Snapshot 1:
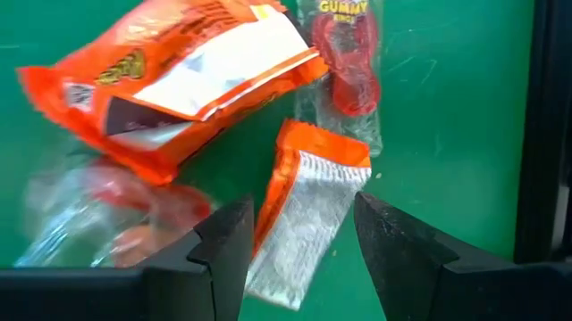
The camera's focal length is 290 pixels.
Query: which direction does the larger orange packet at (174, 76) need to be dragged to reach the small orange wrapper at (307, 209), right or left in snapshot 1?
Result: right
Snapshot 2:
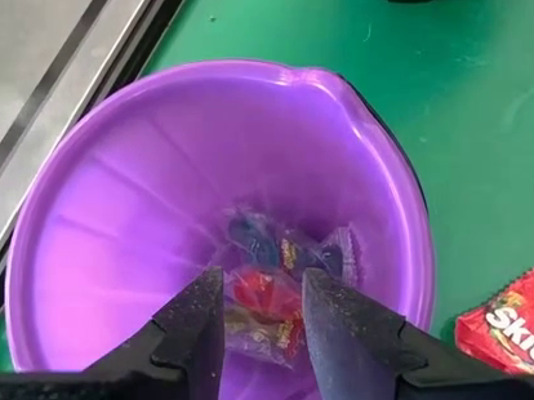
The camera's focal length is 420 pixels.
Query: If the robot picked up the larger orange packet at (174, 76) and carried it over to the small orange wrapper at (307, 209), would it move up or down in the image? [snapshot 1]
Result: down
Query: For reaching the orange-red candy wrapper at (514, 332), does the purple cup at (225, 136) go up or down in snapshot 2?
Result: down
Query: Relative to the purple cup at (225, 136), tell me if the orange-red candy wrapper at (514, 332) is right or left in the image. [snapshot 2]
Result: right
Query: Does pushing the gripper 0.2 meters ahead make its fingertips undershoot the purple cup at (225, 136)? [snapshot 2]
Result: no
